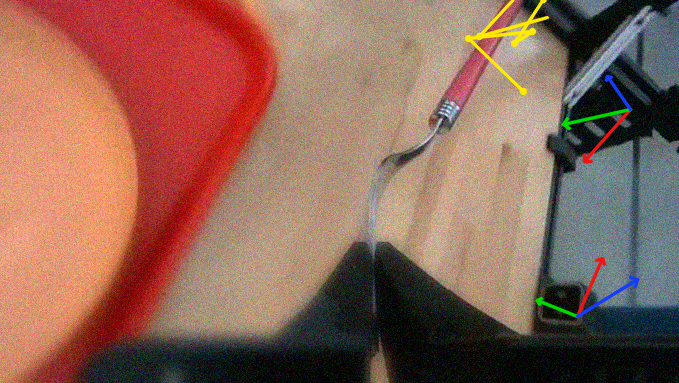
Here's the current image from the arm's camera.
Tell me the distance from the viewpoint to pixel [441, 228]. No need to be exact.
380 mm
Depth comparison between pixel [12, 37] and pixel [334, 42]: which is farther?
pixel [334, 42]
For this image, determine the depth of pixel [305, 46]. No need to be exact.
361 mm
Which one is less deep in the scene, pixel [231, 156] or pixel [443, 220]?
pixel [231, 156]
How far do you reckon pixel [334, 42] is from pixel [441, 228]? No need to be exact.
223 mm
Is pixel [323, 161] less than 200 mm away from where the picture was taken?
no
